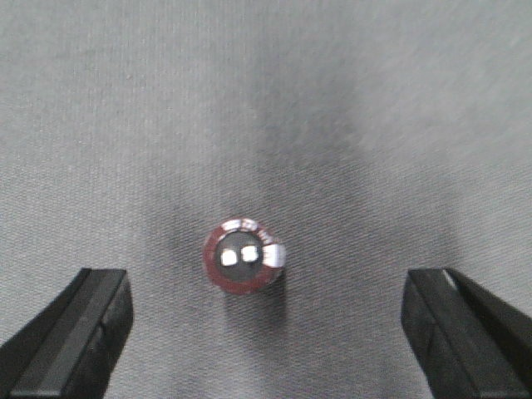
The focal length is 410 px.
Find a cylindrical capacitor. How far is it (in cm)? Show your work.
Position in the image: (243, 253)
Opposite edges: (211, 232), (270, 282)
Apparent size = sqrt((270 - 211)**2 + (282 - 232)**2) = 77 px
Physical size ~ 3.1 cm
Distance from the camera = focal length * physical size / apparent size = 410 * 3.1 / 77 = 16.5 cm
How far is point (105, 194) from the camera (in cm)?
21.3
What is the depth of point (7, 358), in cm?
7.4
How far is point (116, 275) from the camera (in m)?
0.101
